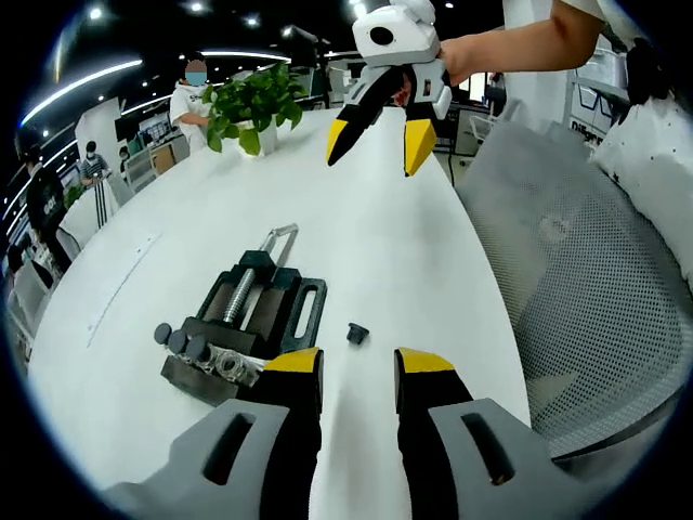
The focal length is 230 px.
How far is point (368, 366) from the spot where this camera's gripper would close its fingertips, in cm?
6.6

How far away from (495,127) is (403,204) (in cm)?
21.8

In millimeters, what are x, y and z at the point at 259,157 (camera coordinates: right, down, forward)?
(-296, -290, 613)

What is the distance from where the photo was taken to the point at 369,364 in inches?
6.81

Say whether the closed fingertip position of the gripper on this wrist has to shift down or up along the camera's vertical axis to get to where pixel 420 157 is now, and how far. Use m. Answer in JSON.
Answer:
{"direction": "up", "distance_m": 0.135}

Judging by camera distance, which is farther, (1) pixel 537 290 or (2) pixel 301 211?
(2) pixel 301 211

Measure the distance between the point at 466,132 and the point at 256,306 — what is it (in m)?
3.13

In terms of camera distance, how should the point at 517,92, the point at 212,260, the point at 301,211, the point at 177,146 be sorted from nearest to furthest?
the point at 212,260, the point at 301,211, the point at 517,92, the point at 177,146

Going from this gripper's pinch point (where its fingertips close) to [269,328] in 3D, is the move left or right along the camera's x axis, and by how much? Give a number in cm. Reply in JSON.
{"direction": "left", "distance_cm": 7.5}

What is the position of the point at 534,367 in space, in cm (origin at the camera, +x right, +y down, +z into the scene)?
(16.8, 10.9, 14.9)

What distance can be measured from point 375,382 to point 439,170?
1.478 feet

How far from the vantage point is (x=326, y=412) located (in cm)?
14.3

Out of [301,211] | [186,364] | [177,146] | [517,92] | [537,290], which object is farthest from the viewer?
[177,146]

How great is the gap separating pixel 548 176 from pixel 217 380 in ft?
1.26

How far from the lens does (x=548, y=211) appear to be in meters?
0.19

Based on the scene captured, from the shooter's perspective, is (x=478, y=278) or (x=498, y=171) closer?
(x=478, y=278)

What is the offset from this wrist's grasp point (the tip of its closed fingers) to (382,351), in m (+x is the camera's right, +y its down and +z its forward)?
(0.018, 0.024, 0.066)

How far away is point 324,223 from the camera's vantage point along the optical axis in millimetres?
326

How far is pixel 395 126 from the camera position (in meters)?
0.85

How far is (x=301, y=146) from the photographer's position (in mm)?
657

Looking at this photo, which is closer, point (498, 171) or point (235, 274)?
point (235, 274)

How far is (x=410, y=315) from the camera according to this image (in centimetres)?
20.6

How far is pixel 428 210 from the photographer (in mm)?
340

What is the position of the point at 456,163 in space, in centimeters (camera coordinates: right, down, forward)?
(120.0, -108.7, 244.6)

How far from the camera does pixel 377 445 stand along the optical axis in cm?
12.1

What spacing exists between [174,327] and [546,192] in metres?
0.47

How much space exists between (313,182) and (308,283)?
0.27 m
